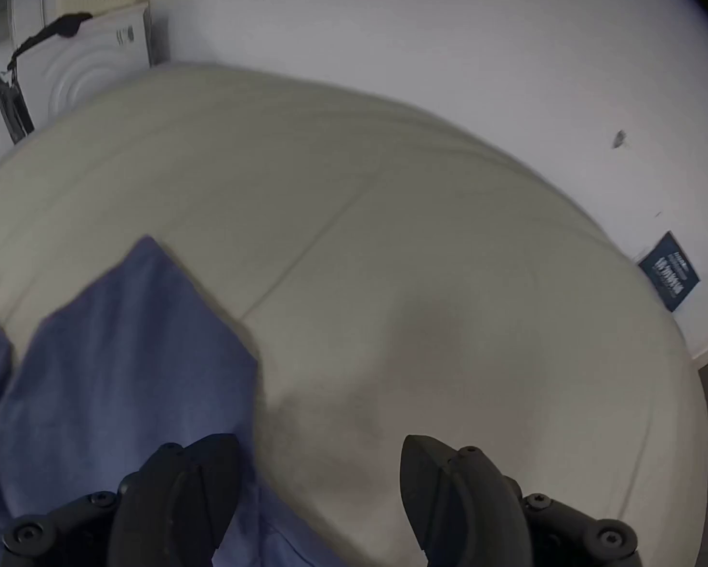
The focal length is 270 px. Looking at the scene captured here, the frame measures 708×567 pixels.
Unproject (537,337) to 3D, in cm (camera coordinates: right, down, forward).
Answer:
(14.5, 3.7, 18.3)

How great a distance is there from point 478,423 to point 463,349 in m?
0.047

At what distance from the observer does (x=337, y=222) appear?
0.208 metres

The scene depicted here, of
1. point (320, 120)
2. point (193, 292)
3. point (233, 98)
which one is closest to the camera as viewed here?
point (193, 292)

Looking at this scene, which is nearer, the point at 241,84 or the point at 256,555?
the point at 256,555

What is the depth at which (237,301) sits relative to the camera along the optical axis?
151 millimetres

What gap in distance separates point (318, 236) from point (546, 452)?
0.218m

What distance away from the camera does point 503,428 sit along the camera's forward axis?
13.4 cm

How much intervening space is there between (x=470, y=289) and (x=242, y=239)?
169 mm

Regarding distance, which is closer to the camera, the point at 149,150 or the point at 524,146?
the point at 149,150

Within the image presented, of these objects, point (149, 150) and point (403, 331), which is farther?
point (149, 150)

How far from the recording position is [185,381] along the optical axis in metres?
0.116

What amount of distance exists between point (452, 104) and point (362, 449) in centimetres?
65.8

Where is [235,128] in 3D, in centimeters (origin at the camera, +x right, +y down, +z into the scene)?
(-14.0, -19.9, 29.0)

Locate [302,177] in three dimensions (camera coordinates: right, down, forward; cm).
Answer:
(-4.5, -9.9, 23.9)

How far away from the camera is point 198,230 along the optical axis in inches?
7.03

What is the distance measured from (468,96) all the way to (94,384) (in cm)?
72.1

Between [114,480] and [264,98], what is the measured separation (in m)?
0.517

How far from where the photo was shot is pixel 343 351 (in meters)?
0.146

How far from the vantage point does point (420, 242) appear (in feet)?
0.701

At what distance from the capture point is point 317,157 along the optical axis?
10.48 inches

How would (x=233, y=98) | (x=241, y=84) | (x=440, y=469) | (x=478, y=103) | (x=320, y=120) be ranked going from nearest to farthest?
(x=440, y=469)
(x=320, y=120)
(x=233, y=98)
(x=241, y=84)
(x=478, y=103)

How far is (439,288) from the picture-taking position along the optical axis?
0.188 metres
